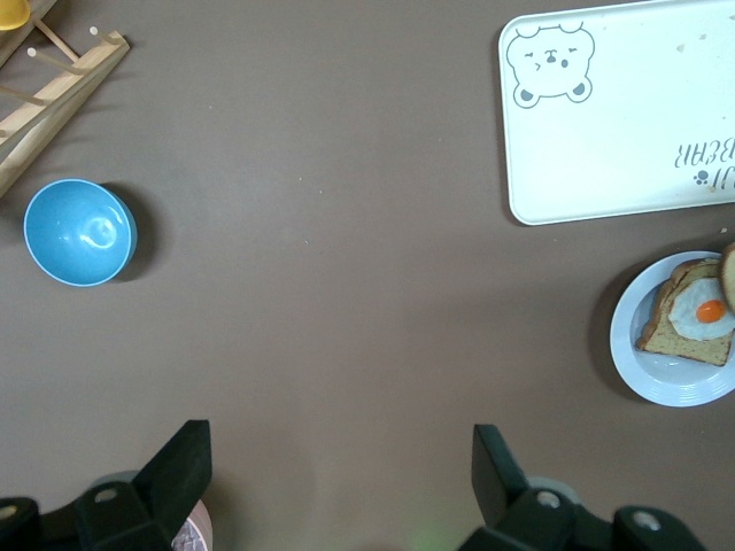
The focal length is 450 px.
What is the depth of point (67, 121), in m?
0.582
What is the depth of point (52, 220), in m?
0.569
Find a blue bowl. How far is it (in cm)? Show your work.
Pixel: (80, 230)
Endpoints: (42, 268), (115, 195)
Size in the image = sqrt((115 - 42)^2 + (268 - 195)^2) = 103 px
Real size ≈ 13.3 cm
Depth = focal length * real size / size in the image = 450 * 13.3 / 103 = 58.1 cm
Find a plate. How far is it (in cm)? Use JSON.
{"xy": [674, 381], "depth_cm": 62.5}
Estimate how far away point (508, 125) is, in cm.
59.0
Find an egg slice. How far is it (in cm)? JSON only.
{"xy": [701, 316], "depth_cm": 58.7}
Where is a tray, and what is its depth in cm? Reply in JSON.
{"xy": [616, 92], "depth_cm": 58.5}
